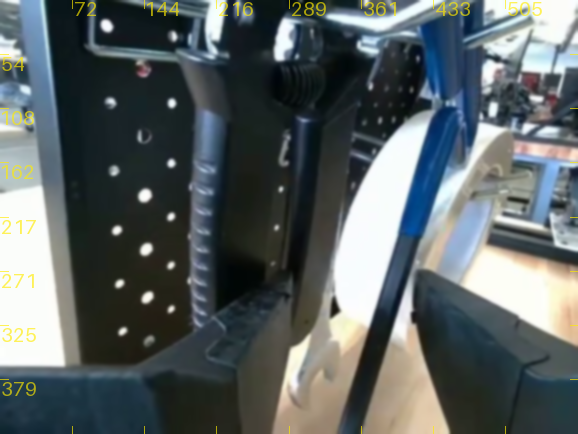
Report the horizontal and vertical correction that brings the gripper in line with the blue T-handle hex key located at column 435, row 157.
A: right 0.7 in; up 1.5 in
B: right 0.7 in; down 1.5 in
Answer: A: right 0.7 in; up 1.5 in
